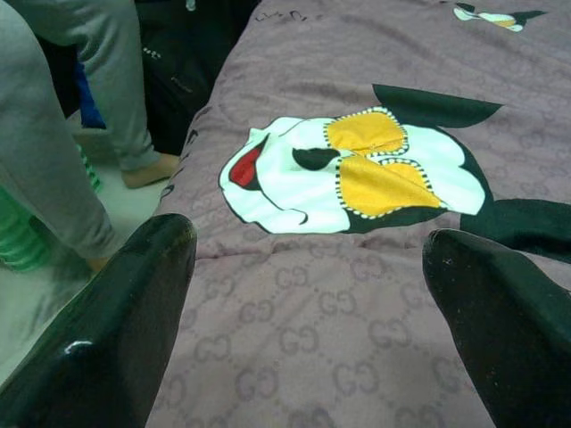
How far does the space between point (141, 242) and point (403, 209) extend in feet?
0.558

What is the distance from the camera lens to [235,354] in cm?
15.2

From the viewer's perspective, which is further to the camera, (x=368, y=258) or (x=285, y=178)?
(x=285, y=178)

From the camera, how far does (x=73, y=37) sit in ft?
2.387

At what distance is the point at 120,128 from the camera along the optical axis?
869mm

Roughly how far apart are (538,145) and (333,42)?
0.985ft

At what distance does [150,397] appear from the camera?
0.073 metres

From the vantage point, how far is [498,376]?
6.9cm

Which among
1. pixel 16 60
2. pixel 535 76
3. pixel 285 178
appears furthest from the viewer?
pixel 16 60

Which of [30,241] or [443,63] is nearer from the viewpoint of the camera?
[443,63]

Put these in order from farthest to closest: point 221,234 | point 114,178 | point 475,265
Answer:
point 114,178 → point 221,234 → point 475,265

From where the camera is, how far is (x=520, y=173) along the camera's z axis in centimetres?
24.8

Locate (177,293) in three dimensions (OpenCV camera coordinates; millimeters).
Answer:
(-26, 20, 89)

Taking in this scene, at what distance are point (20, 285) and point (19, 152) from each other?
0.431 m

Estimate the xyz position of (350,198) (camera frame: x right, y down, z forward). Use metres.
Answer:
(0.043, -0.010, 0.241)

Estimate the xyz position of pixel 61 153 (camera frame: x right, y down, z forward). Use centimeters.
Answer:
(-35.9, -9.5, 58.3)

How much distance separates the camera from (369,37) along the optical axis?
47.6 cm

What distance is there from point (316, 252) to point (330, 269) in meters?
0.016

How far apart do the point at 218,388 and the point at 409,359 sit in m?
0.075

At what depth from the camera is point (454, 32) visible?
0.466 metres

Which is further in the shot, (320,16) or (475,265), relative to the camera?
(320,16)

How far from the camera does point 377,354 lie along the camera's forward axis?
0.464 ft

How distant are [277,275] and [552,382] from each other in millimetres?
134
